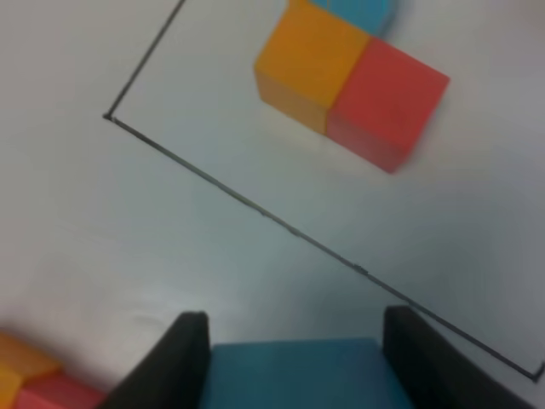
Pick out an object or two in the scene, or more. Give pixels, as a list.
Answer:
- cube [293,373]

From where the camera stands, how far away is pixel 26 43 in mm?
280

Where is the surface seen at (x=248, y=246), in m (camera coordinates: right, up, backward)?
(-0.013, -0.021, -0.259)

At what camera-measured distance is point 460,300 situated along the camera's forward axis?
252mm

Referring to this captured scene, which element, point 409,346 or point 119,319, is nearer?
point 409,346

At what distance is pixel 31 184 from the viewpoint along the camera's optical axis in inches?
10.57

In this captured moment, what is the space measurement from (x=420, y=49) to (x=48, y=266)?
221 mm

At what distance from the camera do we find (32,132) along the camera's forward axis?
0.273 m

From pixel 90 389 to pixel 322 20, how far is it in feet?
0.659

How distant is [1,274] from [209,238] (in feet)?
0.340

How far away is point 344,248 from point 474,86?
110 millimetres

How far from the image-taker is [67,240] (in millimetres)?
262

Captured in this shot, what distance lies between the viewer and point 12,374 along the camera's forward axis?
215 mm

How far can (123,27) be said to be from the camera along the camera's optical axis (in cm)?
28.2

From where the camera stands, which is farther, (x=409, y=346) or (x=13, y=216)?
(x=13, y=216)

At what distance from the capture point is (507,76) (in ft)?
0.900

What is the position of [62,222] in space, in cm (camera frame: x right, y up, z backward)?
(-10.7, -0.9, -26.4)

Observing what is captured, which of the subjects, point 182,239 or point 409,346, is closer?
point 409,346
